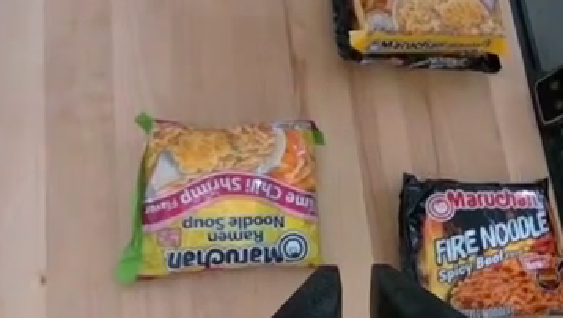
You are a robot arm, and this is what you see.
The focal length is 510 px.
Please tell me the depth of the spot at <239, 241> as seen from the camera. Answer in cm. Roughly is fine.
I'd estimate 34 cm.
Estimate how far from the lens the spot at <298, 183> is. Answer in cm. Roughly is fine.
Looks like 36 cm.
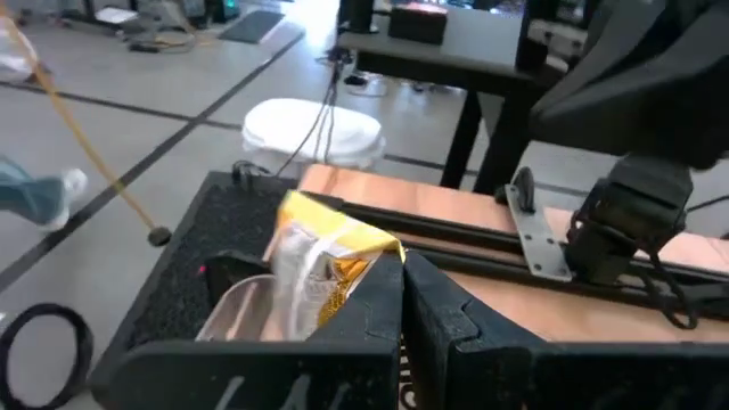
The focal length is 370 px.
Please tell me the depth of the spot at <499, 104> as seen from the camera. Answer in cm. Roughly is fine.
I'd estimate 74 cm.
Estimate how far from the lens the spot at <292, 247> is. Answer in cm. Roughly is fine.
Looks like 13 cm.
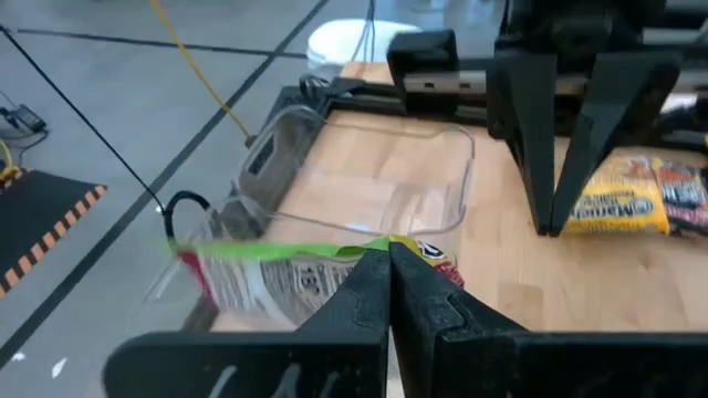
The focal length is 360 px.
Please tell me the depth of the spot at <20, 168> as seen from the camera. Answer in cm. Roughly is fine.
I'd estimate 190 cm.
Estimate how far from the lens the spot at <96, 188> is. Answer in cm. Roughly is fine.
Looks like 176 cm.
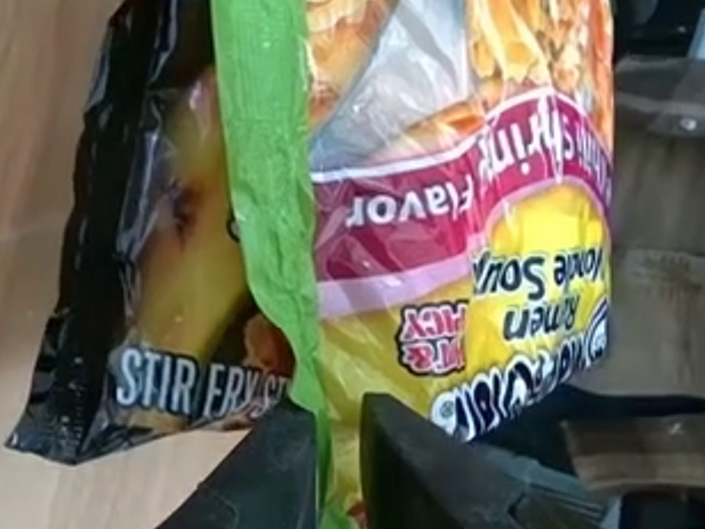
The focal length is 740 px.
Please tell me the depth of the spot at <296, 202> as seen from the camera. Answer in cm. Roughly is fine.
I'd estimate 11 cm.
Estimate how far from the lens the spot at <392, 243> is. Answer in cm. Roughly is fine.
Looks like 12 cm.
